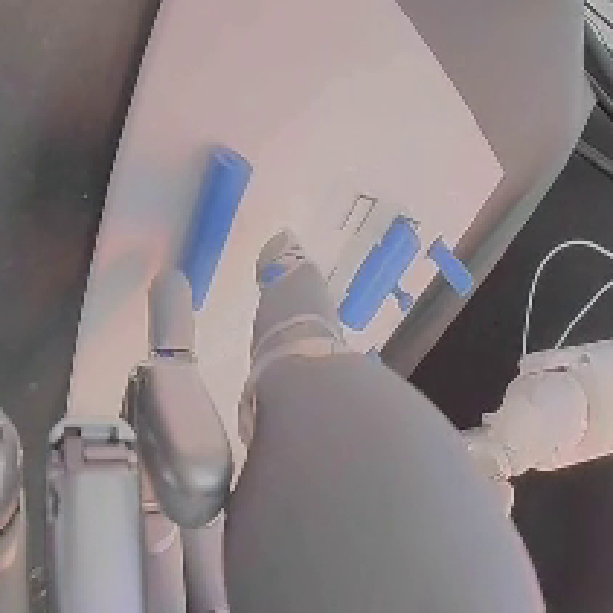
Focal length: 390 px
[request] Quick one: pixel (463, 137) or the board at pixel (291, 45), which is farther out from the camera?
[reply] pixel (463, 137)
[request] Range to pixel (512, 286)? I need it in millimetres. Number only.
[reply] 737
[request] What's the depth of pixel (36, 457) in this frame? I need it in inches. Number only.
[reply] 6.1
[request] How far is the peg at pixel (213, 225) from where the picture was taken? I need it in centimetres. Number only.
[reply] 12.9
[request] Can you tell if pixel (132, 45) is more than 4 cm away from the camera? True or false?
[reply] true
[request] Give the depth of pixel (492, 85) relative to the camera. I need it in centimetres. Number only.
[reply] 25.5
